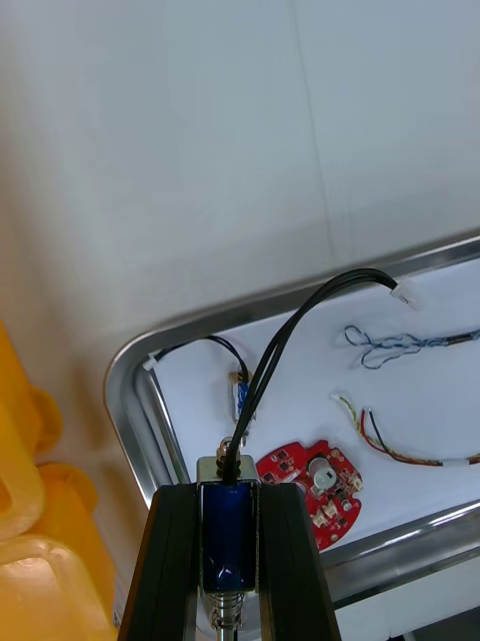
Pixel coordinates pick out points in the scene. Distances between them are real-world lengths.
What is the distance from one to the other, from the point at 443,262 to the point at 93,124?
0.23m

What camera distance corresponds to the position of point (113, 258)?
22.8 centimetres

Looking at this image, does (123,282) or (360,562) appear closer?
(123,282)

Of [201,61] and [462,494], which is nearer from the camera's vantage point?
[201,61]

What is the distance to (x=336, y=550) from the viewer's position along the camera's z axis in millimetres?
316

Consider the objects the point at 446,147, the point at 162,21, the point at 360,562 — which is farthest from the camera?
the point at 360,562

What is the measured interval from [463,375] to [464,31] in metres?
0.22

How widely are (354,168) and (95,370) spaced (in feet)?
0.66

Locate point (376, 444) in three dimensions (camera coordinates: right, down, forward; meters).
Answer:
(0.110, 0.100, 0.295)

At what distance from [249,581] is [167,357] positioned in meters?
0.16

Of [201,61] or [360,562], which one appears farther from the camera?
[360,562]

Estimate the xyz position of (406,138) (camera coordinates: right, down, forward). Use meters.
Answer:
(0.107, -0.104, 0.237)

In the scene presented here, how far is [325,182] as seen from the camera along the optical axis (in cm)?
23.6

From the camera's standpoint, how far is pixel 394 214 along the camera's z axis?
249 mm

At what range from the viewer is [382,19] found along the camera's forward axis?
0.707ft

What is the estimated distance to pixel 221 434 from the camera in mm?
268

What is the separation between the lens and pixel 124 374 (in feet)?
0.71

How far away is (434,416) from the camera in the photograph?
29.7 centimetres

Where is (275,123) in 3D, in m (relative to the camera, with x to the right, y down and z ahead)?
(0.026, -0.106, 0.222)

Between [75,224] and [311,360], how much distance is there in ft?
0.56

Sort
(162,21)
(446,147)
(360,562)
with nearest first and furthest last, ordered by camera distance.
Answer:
(162,21) → (446,147) → (360,562)

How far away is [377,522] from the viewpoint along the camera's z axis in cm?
31.8

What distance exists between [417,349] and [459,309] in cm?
4.0
